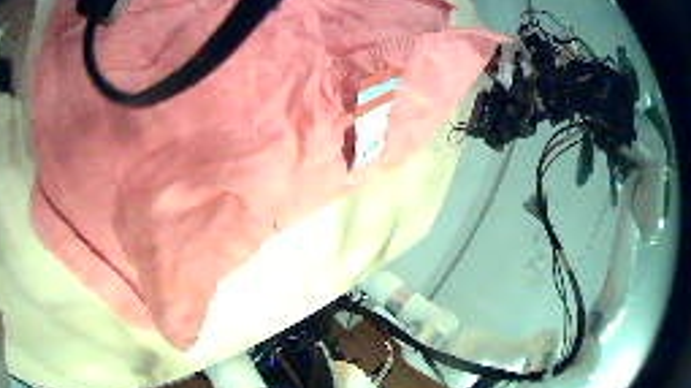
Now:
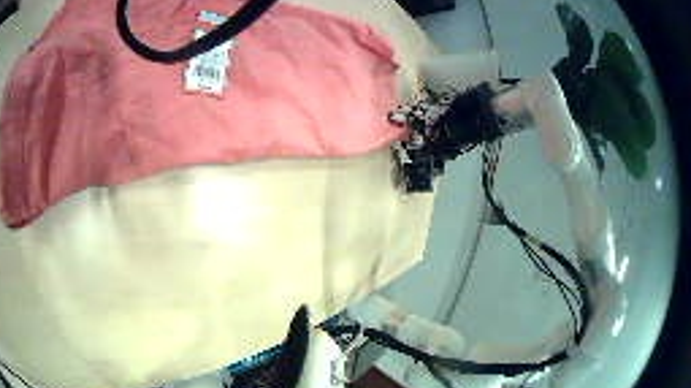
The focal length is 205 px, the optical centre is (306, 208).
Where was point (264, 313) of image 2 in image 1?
[294, 299]
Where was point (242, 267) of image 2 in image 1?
[280, 269]
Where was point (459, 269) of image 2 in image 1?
[459, 240]
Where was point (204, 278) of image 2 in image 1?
[246, 285]
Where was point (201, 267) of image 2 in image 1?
[244, 277]
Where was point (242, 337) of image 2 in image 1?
[273, 320]
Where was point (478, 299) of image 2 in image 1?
[472, 271]
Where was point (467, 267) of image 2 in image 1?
[467, 239]
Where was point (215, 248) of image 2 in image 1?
[257, 259]
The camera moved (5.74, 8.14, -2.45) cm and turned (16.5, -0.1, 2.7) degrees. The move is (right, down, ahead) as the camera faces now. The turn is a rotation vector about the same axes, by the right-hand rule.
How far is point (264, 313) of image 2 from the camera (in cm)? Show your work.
Same point in image 1: (294, 299)
Lens distortion: too large to triangulate
Estimated depth ≈ 30.8 cm
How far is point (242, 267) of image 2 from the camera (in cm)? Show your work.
Same point in image 1: (280, 269)
Lens distortion: small
Without the rotation = (280, 269) rotated by (-16.5, 0.1, -2.7) degrees = (281, 343)
Parallax in y = 343 - 267 = 76 px
Pixels from centre = 343 - 208 = 135 px
Depth = (focal length · move down - pixels from centre · move ahead) / parallax = (205 · 8.14 - 135 · (-2.45)) / 76 = (1668.7 - (-330.75)) / 76 = 1999.45 / 76 = 26.3 cm
